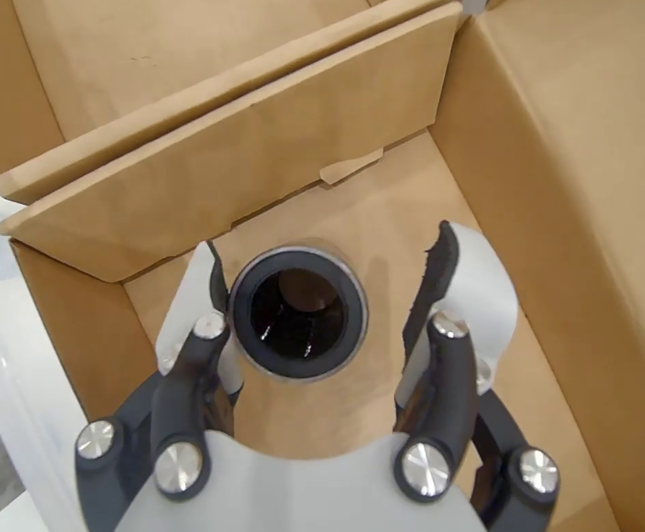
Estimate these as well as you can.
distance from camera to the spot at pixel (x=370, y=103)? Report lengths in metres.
0.145

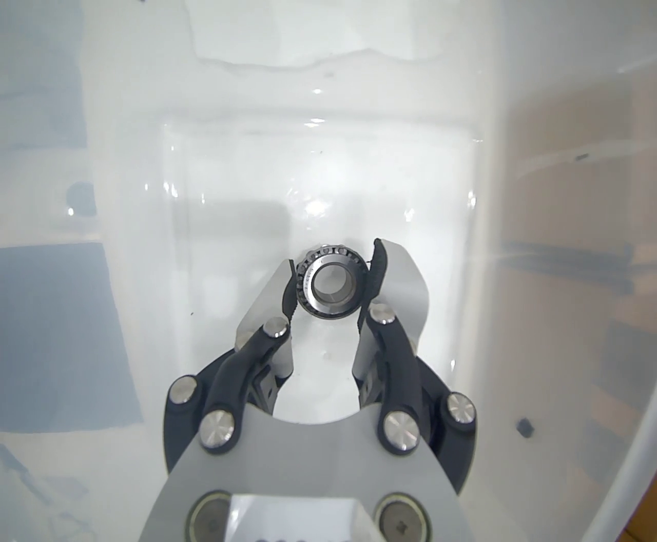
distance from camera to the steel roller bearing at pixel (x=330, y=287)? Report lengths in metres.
0.130

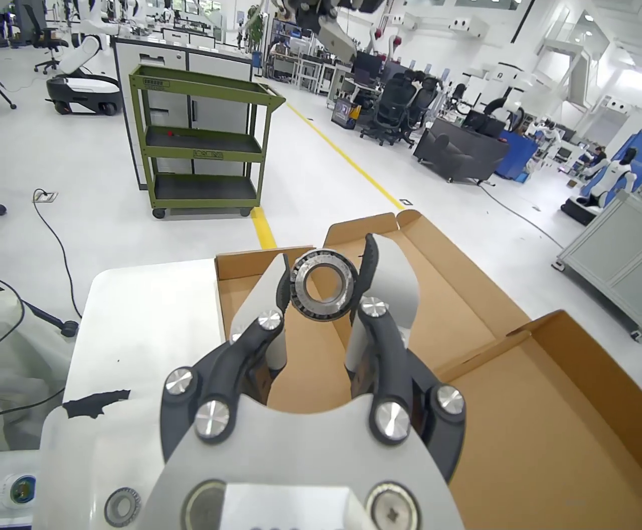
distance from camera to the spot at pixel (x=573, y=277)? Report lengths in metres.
2.084

